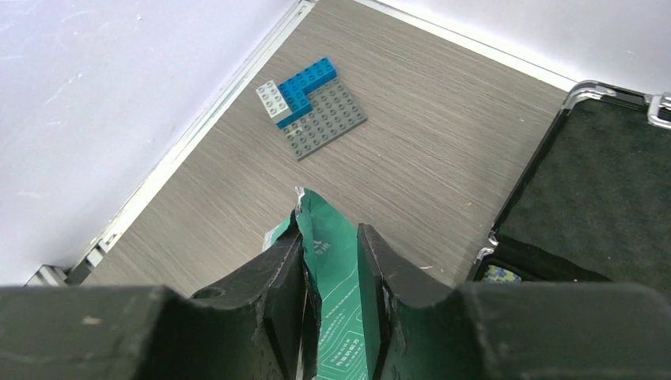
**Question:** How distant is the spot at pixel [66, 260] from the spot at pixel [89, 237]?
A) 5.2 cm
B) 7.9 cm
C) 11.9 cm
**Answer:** A

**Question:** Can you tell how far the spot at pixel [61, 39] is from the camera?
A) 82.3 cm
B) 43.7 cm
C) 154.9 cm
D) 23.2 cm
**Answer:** B

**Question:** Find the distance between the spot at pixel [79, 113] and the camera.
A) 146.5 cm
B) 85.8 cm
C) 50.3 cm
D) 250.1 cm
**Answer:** C

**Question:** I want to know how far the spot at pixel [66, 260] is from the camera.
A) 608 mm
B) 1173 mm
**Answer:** A

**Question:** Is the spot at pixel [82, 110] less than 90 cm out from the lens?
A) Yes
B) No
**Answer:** A

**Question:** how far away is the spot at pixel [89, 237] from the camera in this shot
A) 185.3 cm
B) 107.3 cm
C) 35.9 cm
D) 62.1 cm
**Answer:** D

